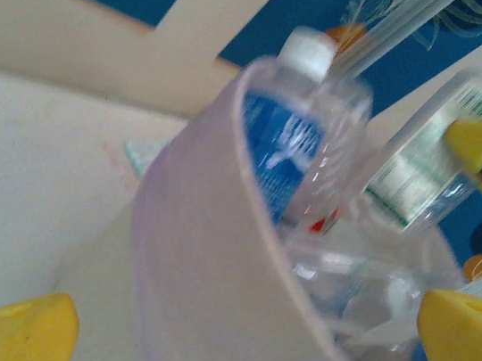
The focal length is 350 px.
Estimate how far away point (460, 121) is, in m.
0.240
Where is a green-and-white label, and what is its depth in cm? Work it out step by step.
Position in the image: (417, 173)
Edge pixels: (417, 132), (459, 172)
Apparent span = sqrt((459 - 417)^2 + (172 - 132)^2) = 58 px
True span ≈ 4.0 cm
Distance = focal length * true span / apparent span = 350 * 4.0 / 58 = 24.1 cm
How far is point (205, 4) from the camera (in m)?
0.491
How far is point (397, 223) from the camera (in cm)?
26.8
